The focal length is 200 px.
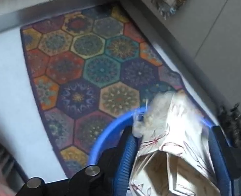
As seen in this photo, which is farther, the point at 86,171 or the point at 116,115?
the point at 116,115

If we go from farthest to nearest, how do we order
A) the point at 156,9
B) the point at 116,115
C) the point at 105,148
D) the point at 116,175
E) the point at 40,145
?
the point at 156,9 > the point at 116,115 > the point at 40,145 > the point at 105,148 > the point at 116,175

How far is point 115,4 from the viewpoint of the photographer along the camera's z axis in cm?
88.8

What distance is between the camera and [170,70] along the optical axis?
712 mm

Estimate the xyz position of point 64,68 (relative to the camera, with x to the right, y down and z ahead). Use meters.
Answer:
(-0.193, -0.095, 0.671)

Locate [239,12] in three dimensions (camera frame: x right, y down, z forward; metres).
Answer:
(0.276, -0.205, 0.397)

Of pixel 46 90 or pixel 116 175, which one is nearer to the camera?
pixel 116 175

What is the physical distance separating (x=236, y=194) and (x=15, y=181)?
542mm

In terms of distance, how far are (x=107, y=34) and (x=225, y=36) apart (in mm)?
460

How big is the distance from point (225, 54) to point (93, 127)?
42.2 centimetres

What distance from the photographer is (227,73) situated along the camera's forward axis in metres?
0.51

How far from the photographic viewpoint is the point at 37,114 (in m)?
0.58

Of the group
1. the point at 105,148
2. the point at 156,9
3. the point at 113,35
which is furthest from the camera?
the point at 113,35

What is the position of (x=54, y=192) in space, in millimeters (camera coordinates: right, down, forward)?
(-30, 39, 78)

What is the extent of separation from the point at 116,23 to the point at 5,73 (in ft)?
1.60

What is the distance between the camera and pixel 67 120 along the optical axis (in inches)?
22.85

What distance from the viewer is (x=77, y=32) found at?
2.503 feet

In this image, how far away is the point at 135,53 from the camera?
0.74 meters

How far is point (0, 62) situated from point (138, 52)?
1.743ft

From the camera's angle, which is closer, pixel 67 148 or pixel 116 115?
pixel 67 148

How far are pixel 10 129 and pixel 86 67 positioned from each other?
12.68 inches

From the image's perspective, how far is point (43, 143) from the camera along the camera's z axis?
1.771 ft

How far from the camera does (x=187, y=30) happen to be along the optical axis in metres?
0.58
